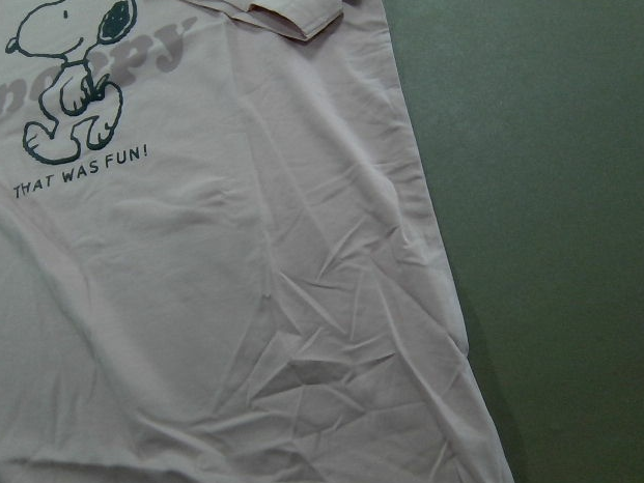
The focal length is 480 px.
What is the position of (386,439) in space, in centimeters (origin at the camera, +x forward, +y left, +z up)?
(25.2, -3.4, -10.4)

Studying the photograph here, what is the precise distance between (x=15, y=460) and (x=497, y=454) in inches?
11.06

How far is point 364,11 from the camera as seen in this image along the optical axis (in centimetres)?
33.4

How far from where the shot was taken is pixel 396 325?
266mm

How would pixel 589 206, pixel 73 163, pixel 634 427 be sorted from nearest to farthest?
pixel 634 427, pixel 589 206, pixel 73 163

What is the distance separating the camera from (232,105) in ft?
1.09

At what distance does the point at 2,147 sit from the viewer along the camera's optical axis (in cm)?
36.8

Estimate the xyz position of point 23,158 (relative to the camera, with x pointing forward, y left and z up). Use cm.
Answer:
(36.1, 22.5, 6.3)

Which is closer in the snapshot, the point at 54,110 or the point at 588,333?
the point at 588,333

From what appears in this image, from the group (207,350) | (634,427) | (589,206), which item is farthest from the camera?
(207,350)

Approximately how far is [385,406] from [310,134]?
173 millimetres

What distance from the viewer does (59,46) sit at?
0.39 m

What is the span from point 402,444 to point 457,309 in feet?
0.25

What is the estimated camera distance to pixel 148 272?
0.31 m

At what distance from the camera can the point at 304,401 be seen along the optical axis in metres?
0.27

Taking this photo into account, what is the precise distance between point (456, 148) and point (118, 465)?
0.897 feet

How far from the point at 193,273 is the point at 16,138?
194mm

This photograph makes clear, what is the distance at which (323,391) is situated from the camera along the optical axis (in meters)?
0.27

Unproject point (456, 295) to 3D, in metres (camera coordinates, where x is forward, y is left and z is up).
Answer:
(0.265, -0.075, -0.030)

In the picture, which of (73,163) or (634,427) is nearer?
(634,427)

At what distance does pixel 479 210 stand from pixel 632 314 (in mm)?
93

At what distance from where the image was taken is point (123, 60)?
1.197ft

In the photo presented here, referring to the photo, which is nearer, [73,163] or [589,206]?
[589,206]
